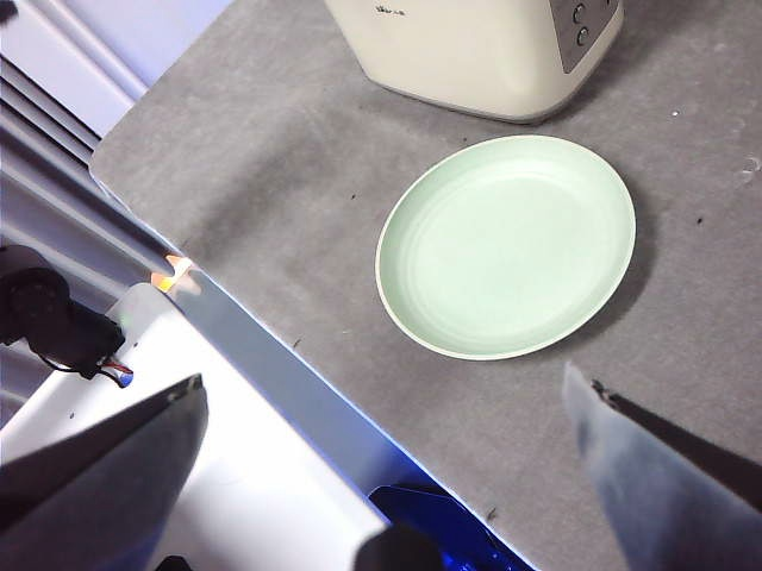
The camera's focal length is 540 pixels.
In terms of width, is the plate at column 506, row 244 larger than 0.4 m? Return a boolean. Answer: false
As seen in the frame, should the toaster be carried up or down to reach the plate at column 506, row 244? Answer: down
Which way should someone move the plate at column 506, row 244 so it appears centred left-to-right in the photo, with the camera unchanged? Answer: left
